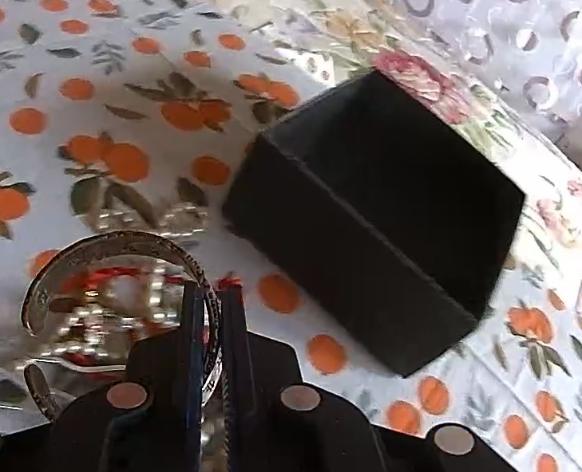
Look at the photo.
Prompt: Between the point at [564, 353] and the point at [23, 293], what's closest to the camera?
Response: point at [23, 293]

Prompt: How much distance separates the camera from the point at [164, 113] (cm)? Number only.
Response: 27.6

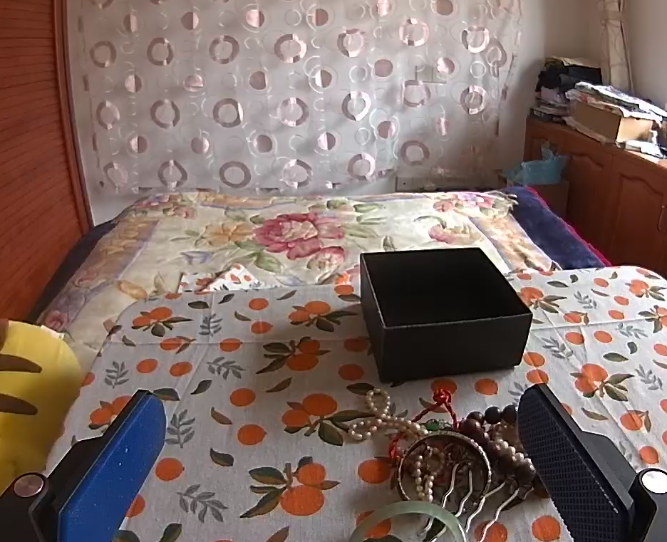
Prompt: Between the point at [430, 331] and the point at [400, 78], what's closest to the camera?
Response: point at [430, 331]

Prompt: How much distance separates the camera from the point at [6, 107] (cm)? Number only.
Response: 78.6

